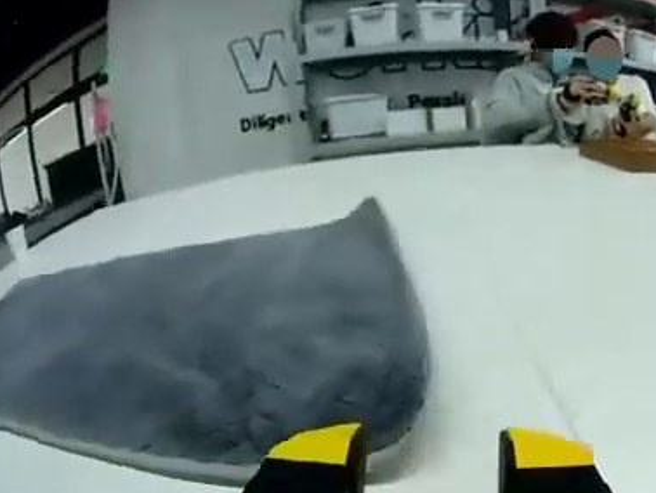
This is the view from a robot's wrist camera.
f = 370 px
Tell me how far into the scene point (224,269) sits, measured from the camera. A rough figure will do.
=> 0.37 meters
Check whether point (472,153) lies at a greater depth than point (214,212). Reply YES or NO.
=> YES
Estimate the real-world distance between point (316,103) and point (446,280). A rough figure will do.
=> 2.60 meters
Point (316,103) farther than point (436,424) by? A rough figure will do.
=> 2.47 meters
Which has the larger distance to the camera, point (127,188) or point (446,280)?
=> point (127,188)
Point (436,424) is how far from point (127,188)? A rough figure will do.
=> 3.25 meters
